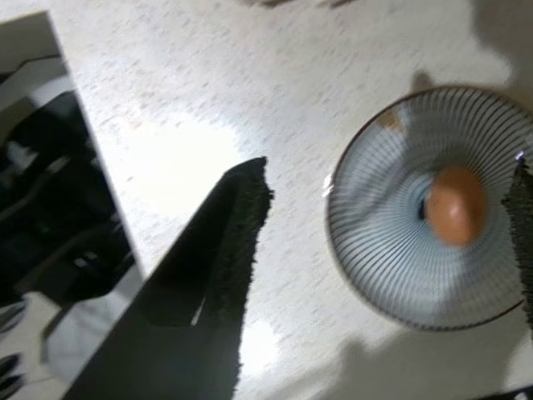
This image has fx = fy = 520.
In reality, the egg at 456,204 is 4.3 cm wide.
